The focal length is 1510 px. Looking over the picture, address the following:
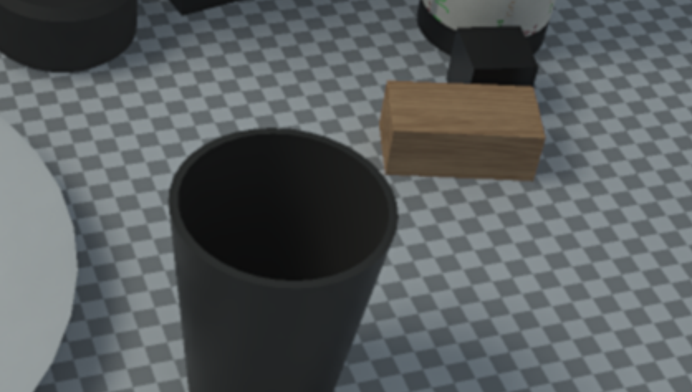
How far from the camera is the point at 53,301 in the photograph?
0.534 metres

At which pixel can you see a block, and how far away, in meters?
(461,131), 0.623 meters

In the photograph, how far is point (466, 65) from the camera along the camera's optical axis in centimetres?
65.9

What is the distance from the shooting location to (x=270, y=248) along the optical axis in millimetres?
535

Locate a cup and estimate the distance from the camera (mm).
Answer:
[282, 232], 530 mm

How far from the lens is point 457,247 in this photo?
0.610 metres

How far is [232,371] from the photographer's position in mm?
494

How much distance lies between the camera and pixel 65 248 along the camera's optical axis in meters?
0.552

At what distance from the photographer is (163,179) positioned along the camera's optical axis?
61.8 cm

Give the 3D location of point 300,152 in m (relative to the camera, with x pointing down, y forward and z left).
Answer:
(-0.015, 0.510, 0.015)

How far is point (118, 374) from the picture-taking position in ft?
1.773
